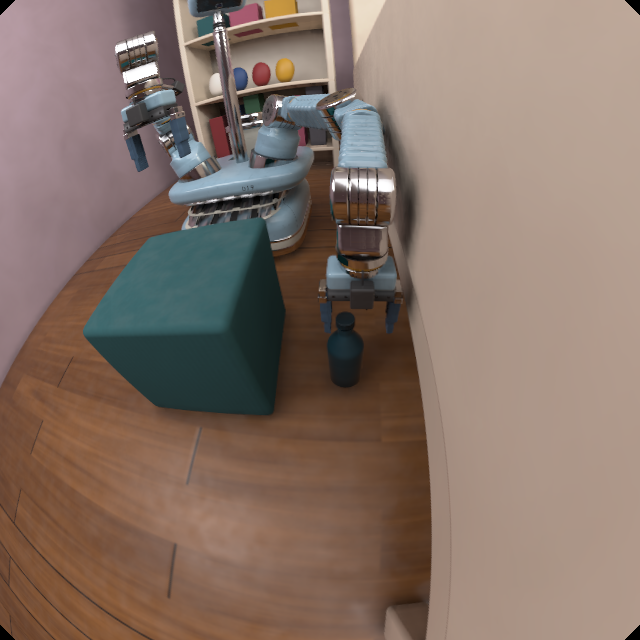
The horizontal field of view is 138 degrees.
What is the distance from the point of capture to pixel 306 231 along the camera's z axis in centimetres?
95.2

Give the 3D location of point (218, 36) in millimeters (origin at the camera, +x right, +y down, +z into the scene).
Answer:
(-330, -922, 460)

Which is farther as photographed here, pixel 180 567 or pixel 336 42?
pixel 336 42

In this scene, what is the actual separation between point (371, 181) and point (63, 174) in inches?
68.90

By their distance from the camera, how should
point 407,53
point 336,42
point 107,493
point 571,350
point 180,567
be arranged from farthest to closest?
point 336,42 > point 107,493 > point 180,567 > point 407,53 > point 571,350

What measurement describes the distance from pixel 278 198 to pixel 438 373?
76.2 centimetres

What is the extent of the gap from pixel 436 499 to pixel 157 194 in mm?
2463

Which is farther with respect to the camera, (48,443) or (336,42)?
(336,42)

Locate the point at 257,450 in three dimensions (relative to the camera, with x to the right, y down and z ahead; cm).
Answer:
(-12.0, 25.1, 46.0)

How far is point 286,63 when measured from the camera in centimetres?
104.9

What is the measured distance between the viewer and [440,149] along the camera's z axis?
16.7 cm

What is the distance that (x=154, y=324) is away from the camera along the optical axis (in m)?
0.32

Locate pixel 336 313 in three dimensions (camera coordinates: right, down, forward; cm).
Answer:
(4.3, -1.7, 68.7)

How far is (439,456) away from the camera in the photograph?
0.23 meters

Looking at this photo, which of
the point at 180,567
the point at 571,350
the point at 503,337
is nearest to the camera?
the point at 571,350

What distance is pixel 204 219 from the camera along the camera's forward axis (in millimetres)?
771

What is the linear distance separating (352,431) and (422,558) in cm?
28.2

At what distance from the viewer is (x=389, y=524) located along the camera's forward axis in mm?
348

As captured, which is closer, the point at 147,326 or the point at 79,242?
the point at 147,326

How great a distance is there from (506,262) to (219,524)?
0.54 m

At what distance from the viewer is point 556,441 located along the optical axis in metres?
0.06

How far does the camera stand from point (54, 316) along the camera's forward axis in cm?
82.2

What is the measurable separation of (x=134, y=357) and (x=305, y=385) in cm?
34.3
